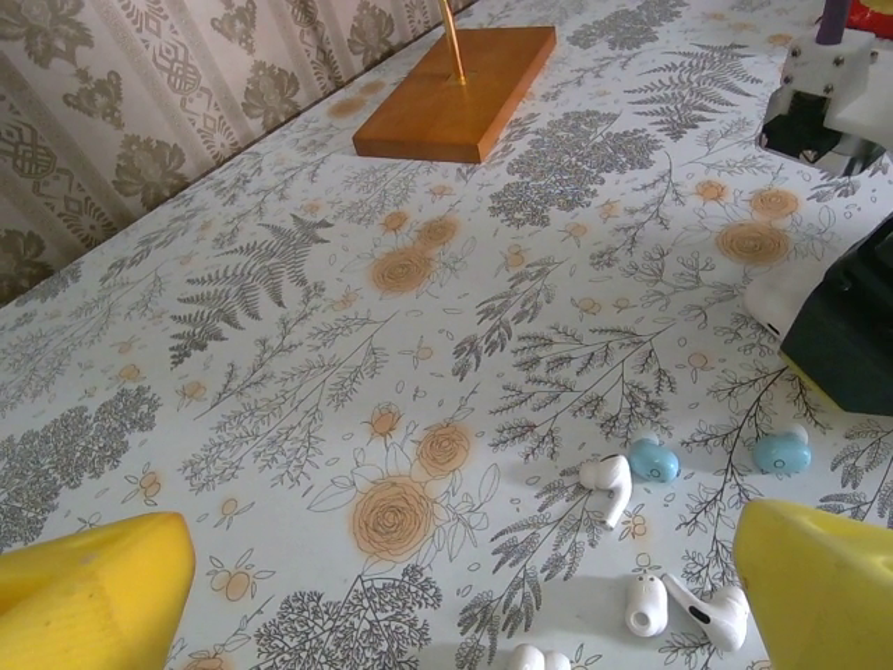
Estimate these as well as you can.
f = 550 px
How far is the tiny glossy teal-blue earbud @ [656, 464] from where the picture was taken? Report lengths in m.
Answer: 0.236
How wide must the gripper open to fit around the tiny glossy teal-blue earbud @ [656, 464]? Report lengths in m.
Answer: 0.021
